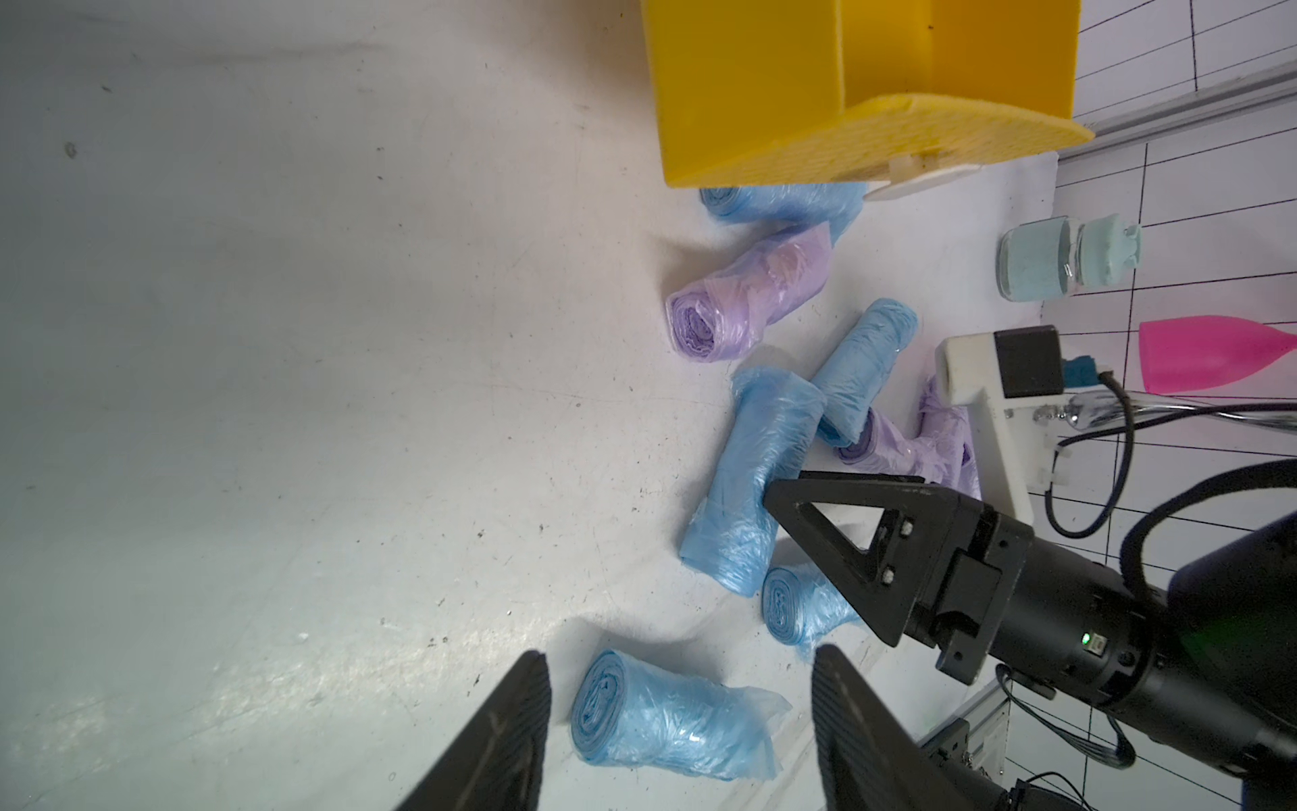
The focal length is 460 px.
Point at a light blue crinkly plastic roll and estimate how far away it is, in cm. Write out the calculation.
Position in the image: (853, 373)
Endpoints: (820, 437), (893, 300)
Apparent size = √((893 − 820)² + (437 − 300)²) = 155 px
True size ≈ 10.6 cm
Distance = focal length × true size / apparent size = 460 × 10.6 / 155 = 31.5 cm
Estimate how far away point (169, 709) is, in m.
0.124
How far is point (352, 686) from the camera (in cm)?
15.1
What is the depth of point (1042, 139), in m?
0.159
